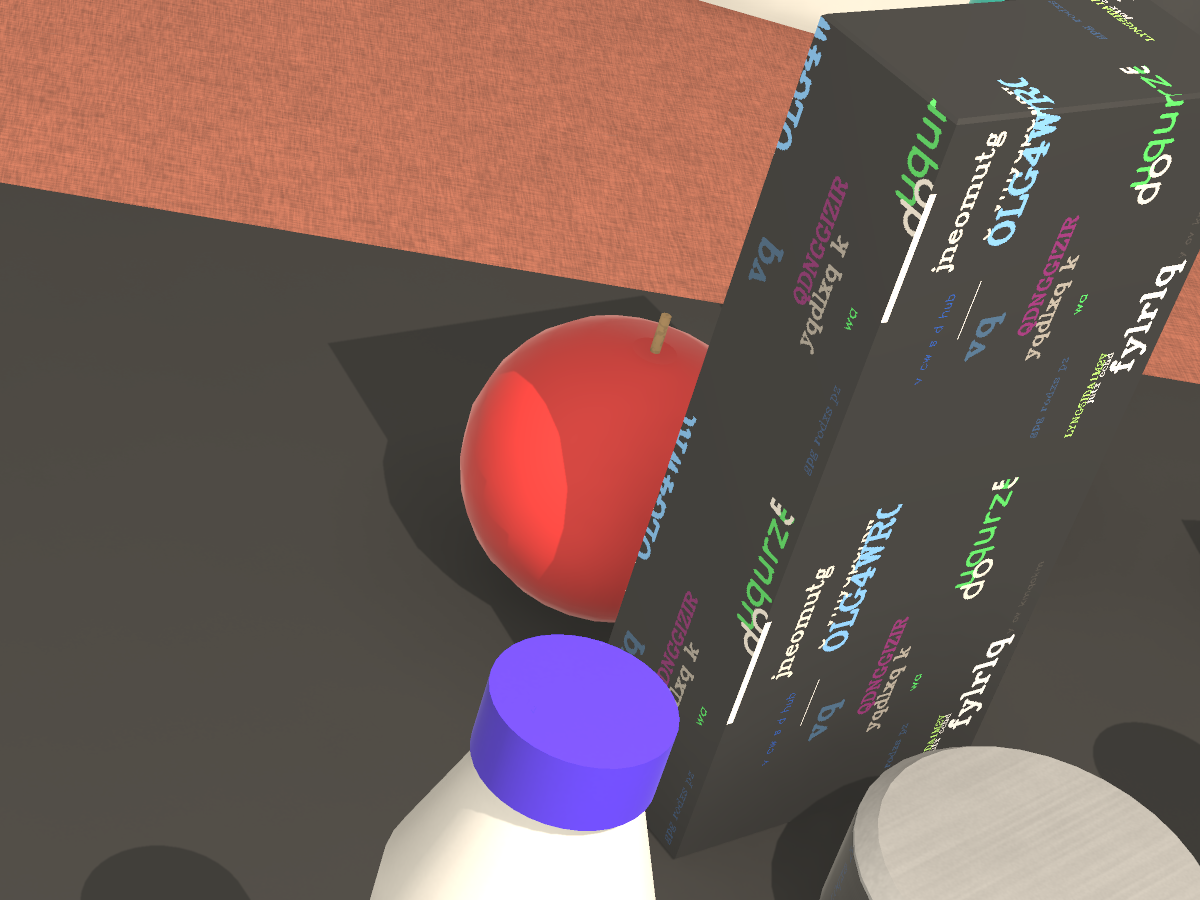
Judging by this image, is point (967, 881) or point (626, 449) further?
point (626, 449)

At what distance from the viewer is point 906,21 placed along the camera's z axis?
0.48m

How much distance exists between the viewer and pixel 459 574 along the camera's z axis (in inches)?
24.43

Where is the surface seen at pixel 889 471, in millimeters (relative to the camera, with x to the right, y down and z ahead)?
(59, 4, 509)

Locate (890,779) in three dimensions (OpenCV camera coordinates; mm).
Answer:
(64, 72, 545)

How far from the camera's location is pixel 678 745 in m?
0.55

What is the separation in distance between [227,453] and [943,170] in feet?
0.80

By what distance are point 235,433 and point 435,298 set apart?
0.10 metres

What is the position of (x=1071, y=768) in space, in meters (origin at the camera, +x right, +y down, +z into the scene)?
(0.107, 0.072, 0.563)

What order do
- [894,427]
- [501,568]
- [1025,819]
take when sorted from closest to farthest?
[894,427]
[1025,819]
[501,568]

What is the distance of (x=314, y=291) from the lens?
0.71 m

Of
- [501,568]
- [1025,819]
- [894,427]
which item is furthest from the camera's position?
[501,568]

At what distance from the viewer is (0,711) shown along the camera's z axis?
54.0 centimetres

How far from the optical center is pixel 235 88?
2.61 meters

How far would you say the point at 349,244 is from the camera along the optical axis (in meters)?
0.73

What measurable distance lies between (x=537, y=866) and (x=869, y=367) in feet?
0.47

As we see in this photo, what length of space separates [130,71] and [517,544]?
82.35 inches

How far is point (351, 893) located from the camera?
1.718 ft

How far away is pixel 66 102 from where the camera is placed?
249.9cm

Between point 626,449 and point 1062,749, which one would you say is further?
point 1062,749

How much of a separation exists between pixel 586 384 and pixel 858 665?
0.304 feet

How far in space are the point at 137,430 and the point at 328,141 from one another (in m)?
1.97
